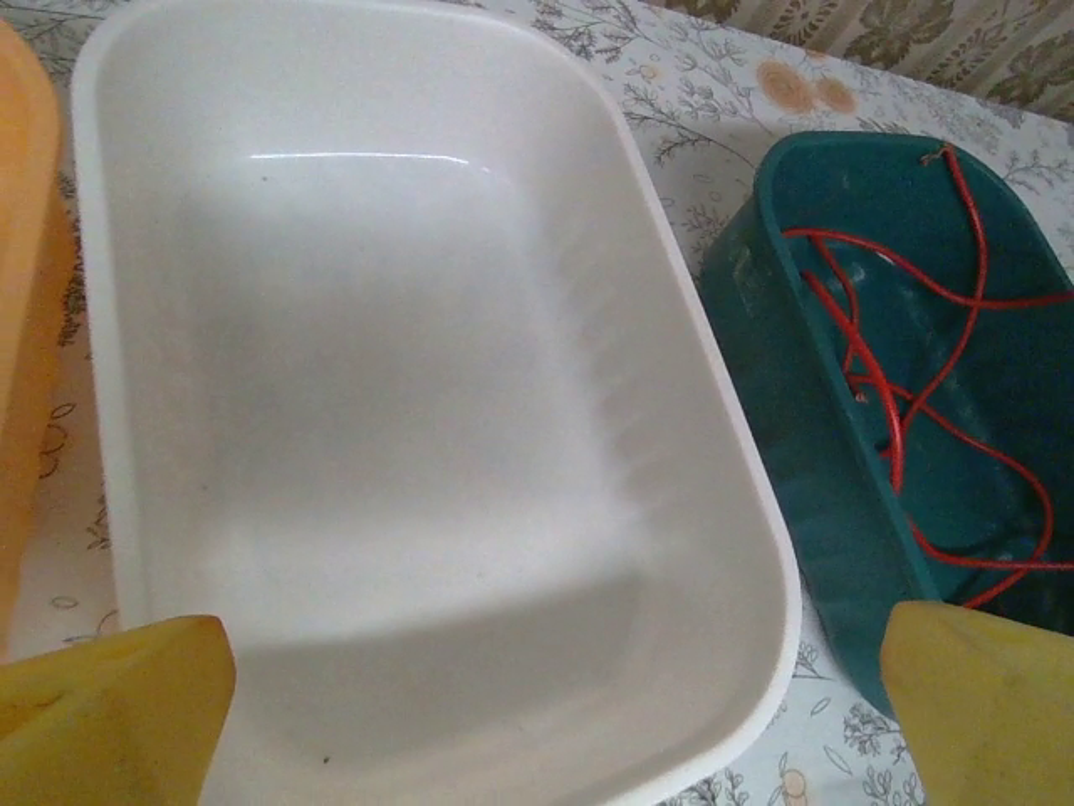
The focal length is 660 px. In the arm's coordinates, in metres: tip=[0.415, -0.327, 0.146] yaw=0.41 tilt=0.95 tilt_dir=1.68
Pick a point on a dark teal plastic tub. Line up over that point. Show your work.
Dark teal plastic tub: pixel (866, 185)
Spot straight below the gripper: (402, 681)
Gap right in the image ≈ 0.192 m
Gap up in the image ≈ 0.214 m
Image right, in the arm's axes = (cos(yaw), sin(yaw)) = (cos(0.41), sin(0.41)) = (0.917, 0.399)
Image up, in the arm's axes = (-sin(yaw), cos(yaw)) = (-0.399, 0.917)
Move = gap right × image right + gap up × image up = 0.192 × (0.917, 0.399) + 0.214 × (-0.399, 0.917) = (0.091, 0.273) m
New position = tip + move = (0.415, -0.327) + (0.091, 0.273) = (0.506, -0.054) m
Distance to move = √(0.091² + 0.273²) = 0.288 m
Lined up before the move (within 0.02 m)? 0.288 ≥ 0.02, so no
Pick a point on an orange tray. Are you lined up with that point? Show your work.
Orange tray: pixel (36, 227)
Spot straight below the gripper: (402, 681)
Gap right in the image ≈ -0.102 m
Gap up in the image ≈ 0.091 m
Image right, in the arm's axes = (cos(yaw), sin(yaw)) = (cos(0.41), sin(0.41)) = (0.917, 0.399)
Image up, in the arm's axes = (-sin(yaw), cos(yaw)) = (-0.399, 0.917)
Move = gap right × image right + gap up × image up = -0.102 × (0.917, 0.399) + 0.091 × (-0.399, 0.917) = (-0.130, 0.043) m
New position = tip + move = (0.415, -0.327) + (-0.130, 0.043) = (0.285, -0.284) m
Distance to move = √((-0.130)² + 0.043²) = 0.137 m
Lined up (within 0.02 m)? 0.137 ≥ 0.02, so no
